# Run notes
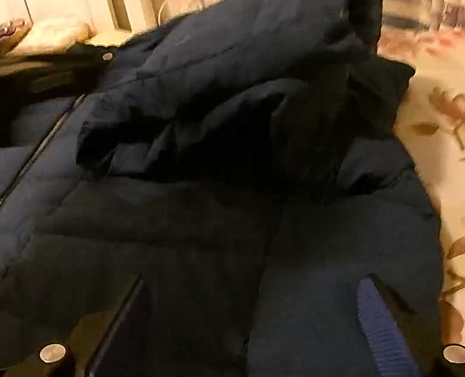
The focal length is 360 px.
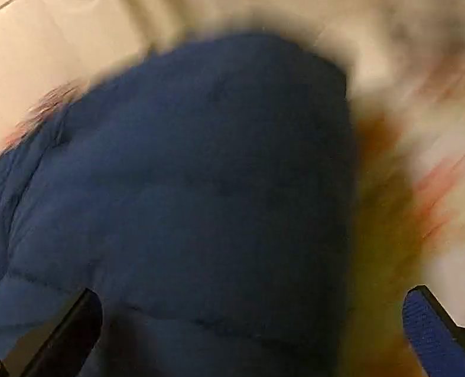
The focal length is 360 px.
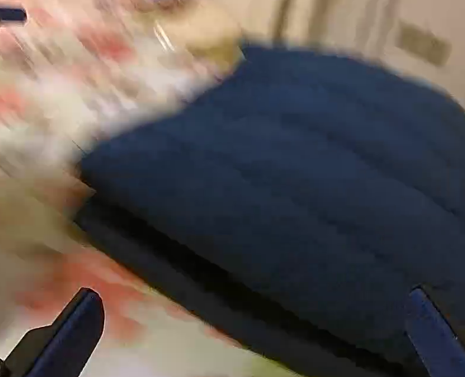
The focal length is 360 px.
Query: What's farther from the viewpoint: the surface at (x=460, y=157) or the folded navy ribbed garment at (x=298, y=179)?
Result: Comparing how far the surface at (x=460, y=157) and the folded navy ribbed garment at (x=298, y=179) are from the camera, the farther is the surface at (x=460, y=157).
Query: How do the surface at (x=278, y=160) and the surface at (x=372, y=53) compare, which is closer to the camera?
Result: Of the two, the surface at (x=278, y=160) and the surface at (x=372, y=53), the one nearest the camera is the surface at (x=278, y=160).
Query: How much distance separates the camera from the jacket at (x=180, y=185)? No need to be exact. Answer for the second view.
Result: Looking through the camera, the jacket at (x=180, y=185) is about 15 cm away.
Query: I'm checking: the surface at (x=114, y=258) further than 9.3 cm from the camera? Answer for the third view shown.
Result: Yes
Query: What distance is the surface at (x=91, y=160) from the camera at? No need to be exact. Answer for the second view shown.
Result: The distance from the camera to the surface at (x=91, y=160) is 17 cm.
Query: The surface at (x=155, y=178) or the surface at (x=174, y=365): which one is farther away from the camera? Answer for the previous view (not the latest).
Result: Comparing the surface at (x=155, y=178) with the surface at (x=174, y=365), the object at greater depth is the surface at (x=155, y=178).
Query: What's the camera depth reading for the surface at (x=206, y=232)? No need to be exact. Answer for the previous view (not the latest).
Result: Measured from the camera, the surface at (x=206, y=232) is 13 cm away.
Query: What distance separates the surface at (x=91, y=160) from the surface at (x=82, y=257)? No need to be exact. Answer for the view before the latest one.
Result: The segment joining the surface at (x=91, y=160) and the surface at (x=82, y=257) has a length of 6 cm.
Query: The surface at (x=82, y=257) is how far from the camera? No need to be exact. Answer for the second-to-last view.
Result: Looking through the camera, the surface at (x=82, y=257) is about 13 cm away.
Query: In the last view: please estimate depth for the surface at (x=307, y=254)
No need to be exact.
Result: The photo places the surface at (x=307, y=254) at a depth of 14 cm.
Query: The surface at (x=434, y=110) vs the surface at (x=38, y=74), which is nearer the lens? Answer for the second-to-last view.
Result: In the depth comparison of the surface at (x=434, y=110) and the surface at (x=38, y=74), the closer one is the surface at (x=434, y=110).
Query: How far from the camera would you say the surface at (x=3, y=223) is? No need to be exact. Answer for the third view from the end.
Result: Along the camera's viewing axis, the surface at (x=3, y=223) is 20 cm out.
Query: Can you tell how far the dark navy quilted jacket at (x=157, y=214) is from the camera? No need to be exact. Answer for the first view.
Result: Along the camera's viewing axis, the dark navy quilted jacket at (x=157, y=214) is 18 cm out.
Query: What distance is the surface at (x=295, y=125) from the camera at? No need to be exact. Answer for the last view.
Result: The distance from the camera to the surface at (x=295, y=125) is 18 cm.
